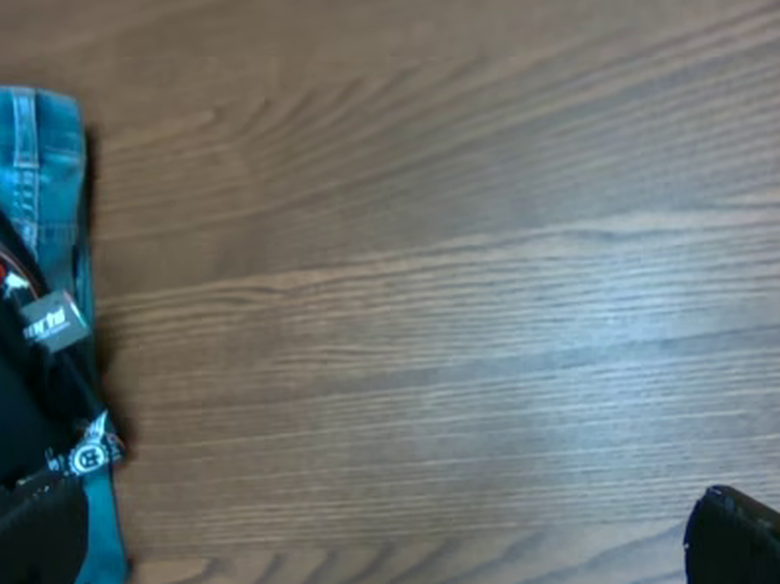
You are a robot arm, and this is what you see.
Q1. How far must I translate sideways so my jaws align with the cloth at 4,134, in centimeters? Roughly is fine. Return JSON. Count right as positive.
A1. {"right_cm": -23}

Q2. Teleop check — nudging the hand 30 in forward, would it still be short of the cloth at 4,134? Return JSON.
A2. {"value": false}

